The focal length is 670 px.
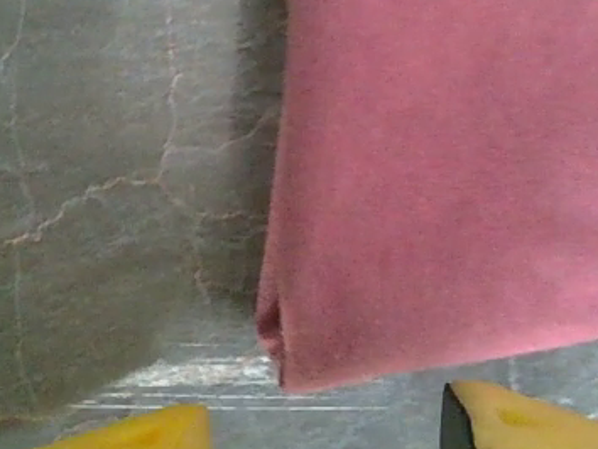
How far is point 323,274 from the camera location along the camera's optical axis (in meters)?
0.111

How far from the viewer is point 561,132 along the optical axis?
0.394 feet

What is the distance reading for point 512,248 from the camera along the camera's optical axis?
0.123m

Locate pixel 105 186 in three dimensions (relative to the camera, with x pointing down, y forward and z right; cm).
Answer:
(-0.6, 9.9, -2.9)

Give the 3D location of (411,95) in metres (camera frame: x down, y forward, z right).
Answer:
(-0.021, 0.108, 0.019)

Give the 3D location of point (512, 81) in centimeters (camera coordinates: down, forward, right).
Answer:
(-2.5, 11.4, 3.8)

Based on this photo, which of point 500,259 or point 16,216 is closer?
point 16,216

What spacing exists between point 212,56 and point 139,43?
0.036ft

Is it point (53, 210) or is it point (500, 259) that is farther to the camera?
point (500, 259)

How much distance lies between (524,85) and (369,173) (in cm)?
3.3

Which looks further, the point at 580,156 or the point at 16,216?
the point at 580,156

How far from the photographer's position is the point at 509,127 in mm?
116

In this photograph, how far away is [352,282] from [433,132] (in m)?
0.029

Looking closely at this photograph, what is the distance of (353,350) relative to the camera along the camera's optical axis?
0.381 ft

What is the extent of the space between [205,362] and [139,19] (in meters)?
0.057

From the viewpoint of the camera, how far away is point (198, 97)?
10.1 cm

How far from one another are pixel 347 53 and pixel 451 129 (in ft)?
0.077

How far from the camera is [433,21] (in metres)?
0.106

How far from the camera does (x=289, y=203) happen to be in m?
0.106

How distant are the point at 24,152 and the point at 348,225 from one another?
2.00 inches

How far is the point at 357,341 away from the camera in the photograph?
116 millimetres
